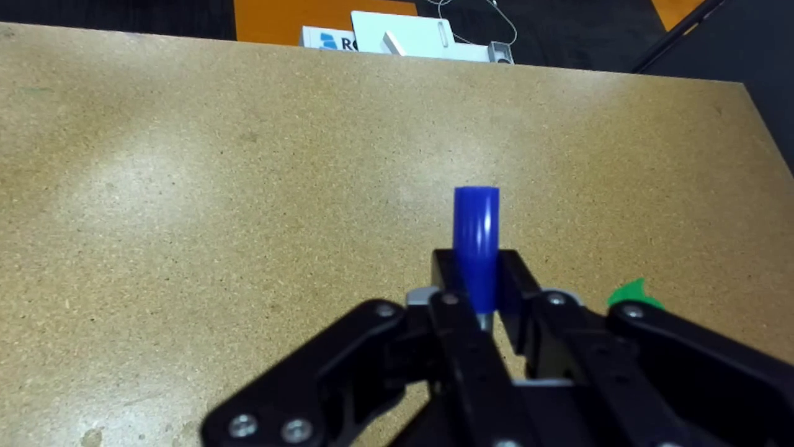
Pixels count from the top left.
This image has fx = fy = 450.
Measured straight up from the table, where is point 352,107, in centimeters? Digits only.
0.0
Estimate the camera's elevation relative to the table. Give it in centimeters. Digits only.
35.7
